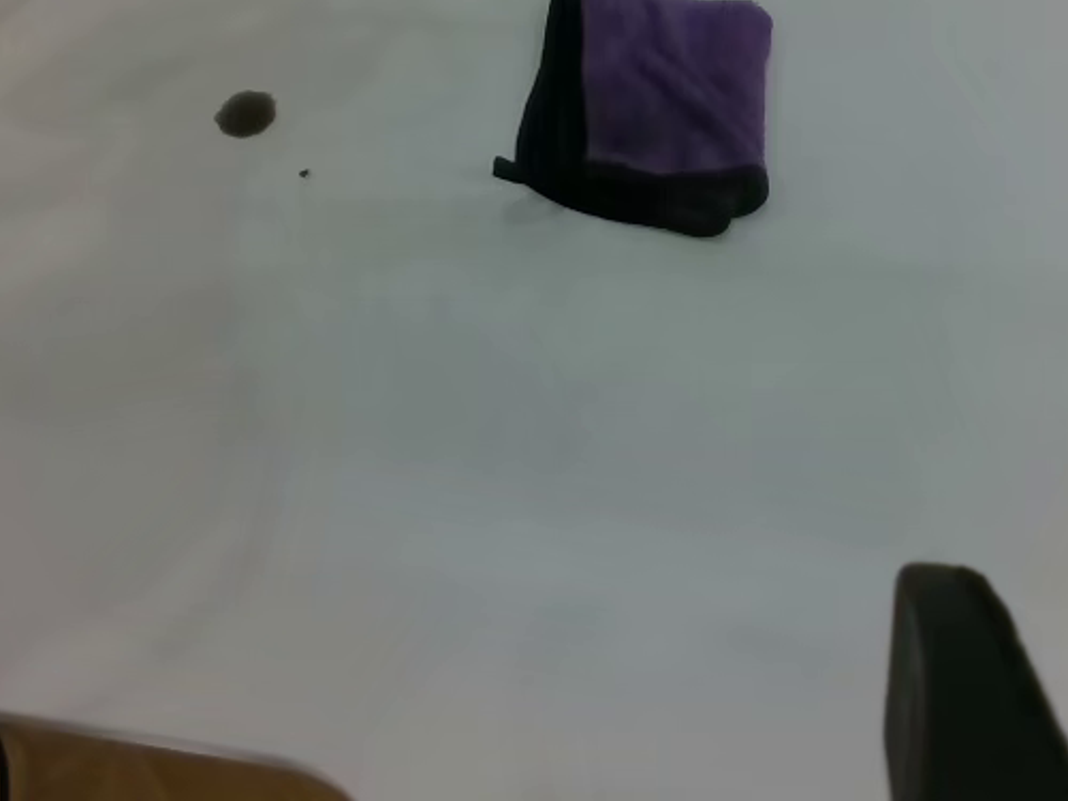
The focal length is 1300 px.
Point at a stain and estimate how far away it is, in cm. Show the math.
Position in the image: (246, 116)
Edge pixels: (228, 133), (267, 94)
Apparent size = √((267 − 228)² + (133 − 94)²) = 55 px
Real size ≈ 2.6 cm
Distance from the camera = focal length × real size ÷ apparent size = 1300 × 2.6 ÷ 55 = 61.5 cm
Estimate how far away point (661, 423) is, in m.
0.517
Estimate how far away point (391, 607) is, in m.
0.478
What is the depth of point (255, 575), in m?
0.484
